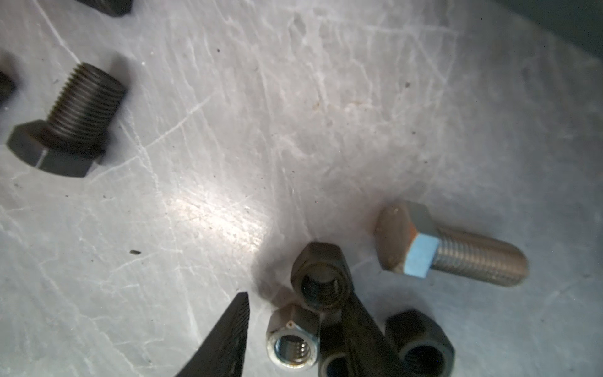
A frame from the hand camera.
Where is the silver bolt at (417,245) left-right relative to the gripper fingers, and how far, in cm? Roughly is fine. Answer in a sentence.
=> Centering the tool tip on the silver bolt at (417,245) calls for a sideways translation of 4 cm right.
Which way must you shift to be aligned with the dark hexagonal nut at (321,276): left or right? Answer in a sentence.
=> In this image, the dark hexagonal nut at (321,276) sits on the gripper's right.
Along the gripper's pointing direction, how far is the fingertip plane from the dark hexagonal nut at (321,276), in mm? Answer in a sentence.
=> In the gripper's forward direction, the gap from the tips to the dark hexagonal nut at (321,276) measures 6 mm.
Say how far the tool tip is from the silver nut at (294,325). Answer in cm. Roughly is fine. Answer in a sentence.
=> The gap between the jaw tips and the silver nut at (294,325) is about 1 cm.
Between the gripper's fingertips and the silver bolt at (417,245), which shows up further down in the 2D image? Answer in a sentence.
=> In the 2D image, the gripper's fingertips appear further down.
